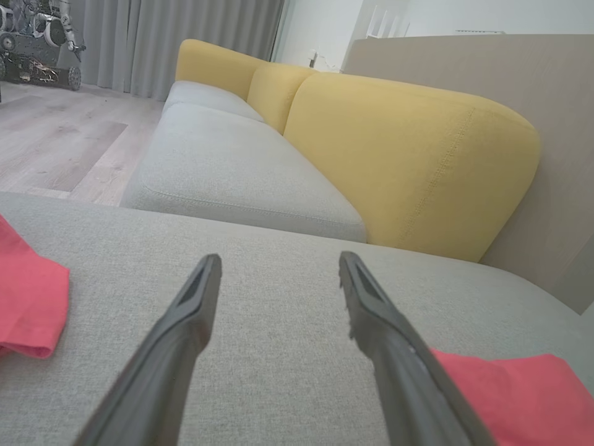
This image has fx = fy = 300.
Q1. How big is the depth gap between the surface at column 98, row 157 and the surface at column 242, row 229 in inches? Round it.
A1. By about 39 inches.

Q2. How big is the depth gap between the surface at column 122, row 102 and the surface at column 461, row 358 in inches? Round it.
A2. By about 94 inches.

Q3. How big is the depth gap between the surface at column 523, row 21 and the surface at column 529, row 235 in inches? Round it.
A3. By about 15 inches.

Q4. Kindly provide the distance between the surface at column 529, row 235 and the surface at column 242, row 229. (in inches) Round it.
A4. It comes to 29 inches.

